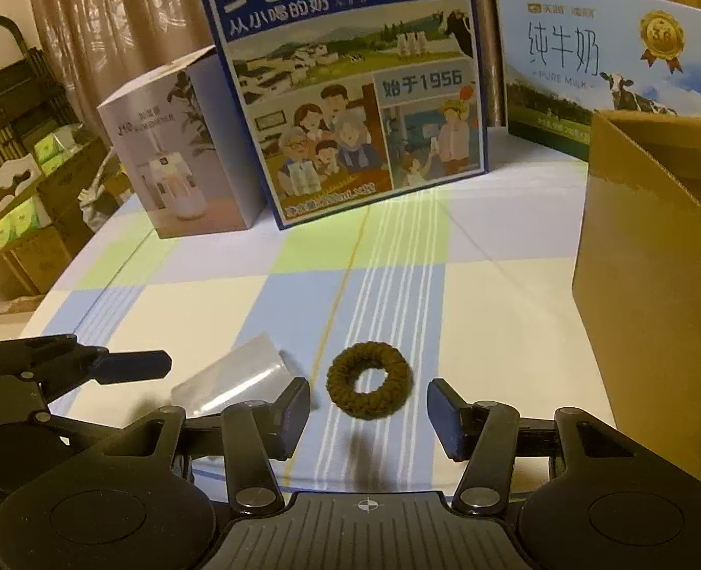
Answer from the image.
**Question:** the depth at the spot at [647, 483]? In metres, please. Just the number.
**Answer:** 0.048

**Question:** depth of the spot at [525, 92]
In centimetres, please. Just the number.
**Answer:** 37.9

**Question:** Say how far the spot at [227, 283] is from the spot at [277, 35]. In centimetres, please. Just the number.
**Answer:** 21.3

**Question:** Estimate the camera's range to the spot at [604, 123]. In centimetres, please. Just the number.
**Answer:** 14.2

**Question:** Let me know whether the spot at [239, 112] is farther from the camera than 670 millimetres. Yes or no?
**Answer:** No.

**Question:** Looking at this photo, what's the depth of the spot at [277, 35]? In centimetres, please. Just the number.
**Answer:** 25.3

